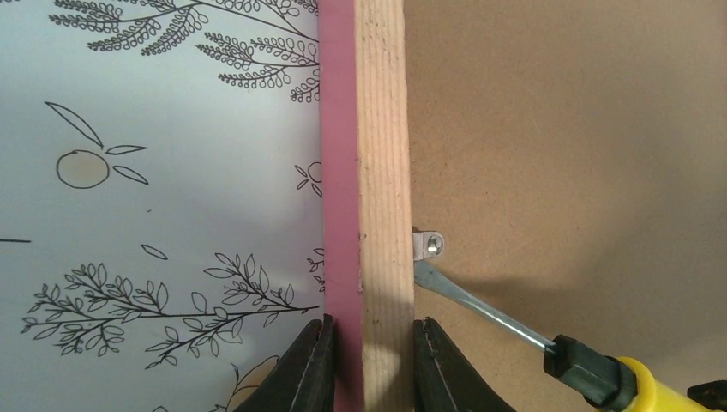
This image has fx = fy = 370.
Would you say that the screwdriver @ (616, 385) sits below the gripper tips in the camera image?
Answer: yep
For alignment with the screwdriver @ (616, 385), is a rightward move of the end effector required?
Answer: yep
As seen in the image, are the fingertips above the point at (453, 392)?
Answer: yep
